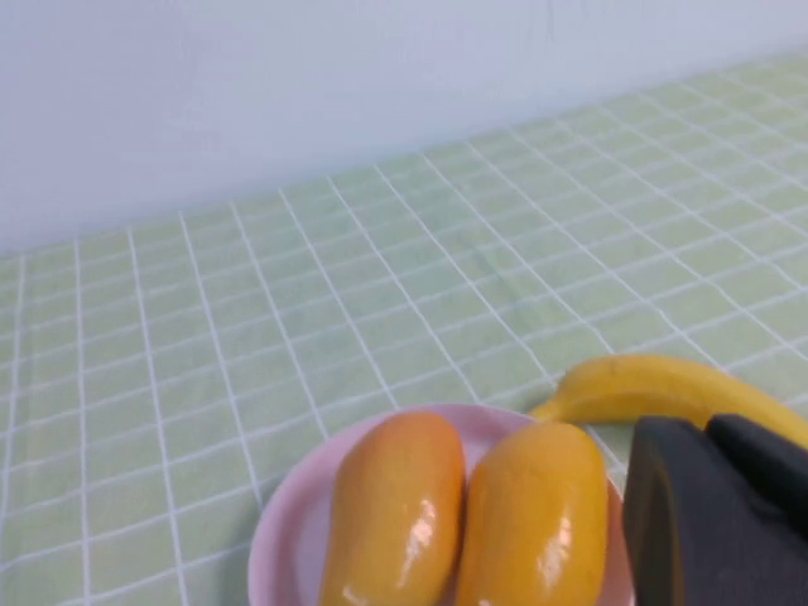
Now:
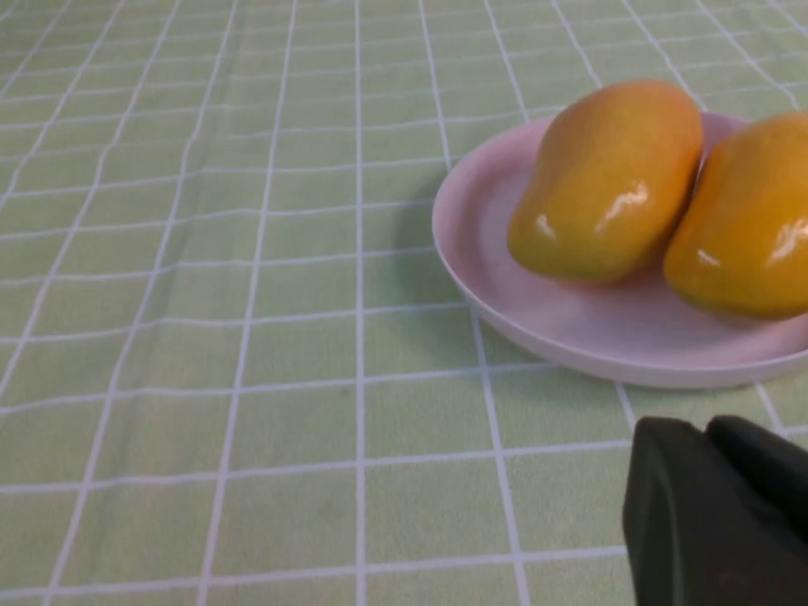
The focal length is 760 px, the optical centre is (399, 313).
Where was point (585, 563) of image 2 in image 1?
out of view
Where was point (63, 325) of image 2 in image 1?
out of view
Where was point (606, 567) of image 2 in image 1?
out of view
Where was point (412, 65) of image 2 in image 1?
[205, 370]
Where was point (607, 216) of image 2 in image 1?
[399, 587]
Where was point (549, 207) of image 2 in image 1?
[349, 579]
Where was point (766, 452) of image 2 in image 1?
on the gripper
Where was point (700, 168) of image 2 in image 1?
[466, 491]
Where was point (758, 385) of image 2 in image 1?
out of view
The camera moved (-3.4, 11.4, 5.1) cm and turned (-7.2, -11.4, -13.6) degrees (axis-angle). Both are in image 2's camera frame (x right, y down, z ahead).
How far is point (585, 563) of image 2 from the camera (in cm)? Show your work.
In image 1: out of view, so can't triangulate
Depth by eye ≈ 22.6 cm
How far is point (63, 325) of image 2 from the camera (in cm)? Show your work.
In image 1: out of view, so can't triangulate
Depth by eye ≈ 32.8 cm
